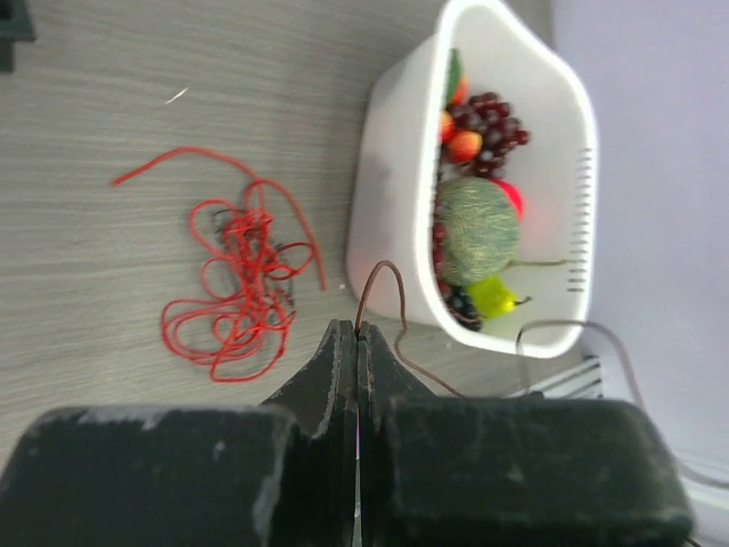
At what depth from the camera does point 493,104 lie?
541mm

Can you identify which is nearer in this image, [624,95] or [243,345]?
[243,345]

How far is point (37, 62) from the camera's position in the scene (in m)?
0.325

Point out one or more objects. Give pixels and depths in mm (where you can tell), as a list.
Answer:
- white basket (387,170): 431 mm
- brown strand (402,301)

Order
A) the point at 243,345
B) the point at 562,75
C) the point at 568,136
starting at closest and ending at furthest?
the point at 243,345 → the point at 562,75 → the point at 568,136

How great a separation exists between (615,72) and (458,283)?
0.559 meters

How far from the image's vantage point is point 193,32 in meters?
0.396

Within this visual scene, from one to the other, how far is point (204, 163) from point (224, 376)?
0.192 m

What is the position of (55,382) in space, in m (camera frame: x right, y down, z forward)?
(-0.227, 0.078, 0.323)

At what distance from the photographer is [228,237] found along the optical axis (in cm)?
40.3

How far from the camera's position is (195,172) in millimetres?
392

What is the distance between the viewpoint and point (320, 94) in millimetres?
478

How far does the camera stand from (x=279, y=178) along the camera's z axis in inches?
17.45

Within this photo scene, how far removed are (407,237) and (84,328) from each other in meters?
0.259

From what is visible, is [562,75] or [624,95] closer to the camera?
[562,75]

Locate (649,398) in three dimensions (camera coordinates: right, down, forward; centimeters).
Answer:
(49.3, 21.2, 76.7)

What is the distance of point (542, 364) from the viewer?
0.722 meters

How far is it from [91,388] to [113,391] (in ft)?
0.051
